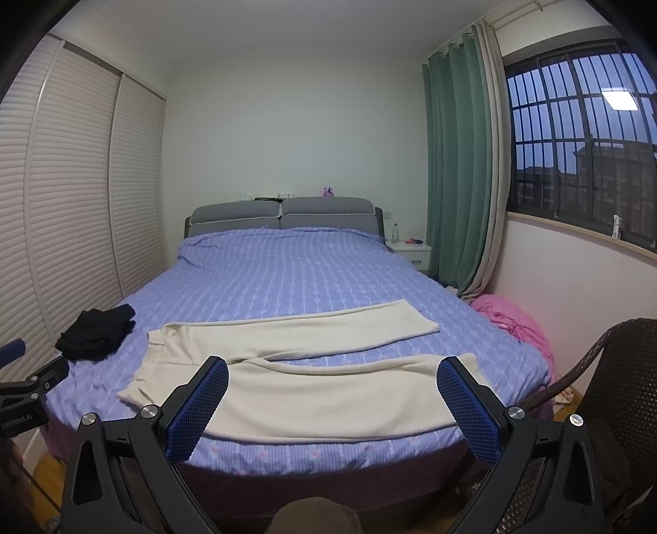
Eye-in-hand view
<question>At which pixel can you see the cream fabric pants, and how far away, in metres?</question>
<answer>(x=329, y=399), 0.49 metres</answer>
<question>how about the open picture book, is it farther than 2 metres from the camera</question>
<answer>I can't see the open picture book here.</answer>
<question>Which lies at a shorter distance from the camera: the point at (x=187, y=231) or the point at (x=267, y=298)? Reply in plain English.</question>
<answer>The closer one is the point at (x=267, y=298).</answer>
